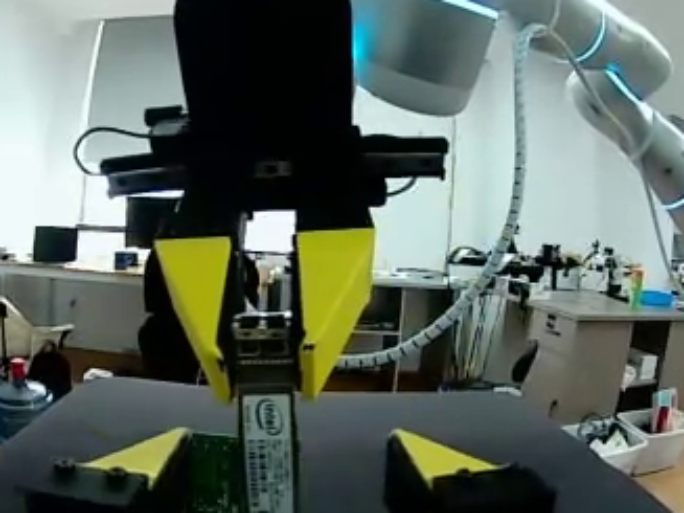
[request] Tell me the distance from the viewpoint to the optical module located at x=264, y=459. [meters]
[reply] Approx. 0.10 m.
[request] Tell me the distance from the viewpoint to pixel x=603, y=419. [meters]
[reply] Approx. 1.71 m.
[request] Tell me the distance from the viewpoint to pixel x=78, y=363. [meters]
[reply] Approx. 2.59 m.
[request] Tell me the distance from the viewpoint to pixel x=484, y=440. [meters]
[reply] Approx. 0.50 m.
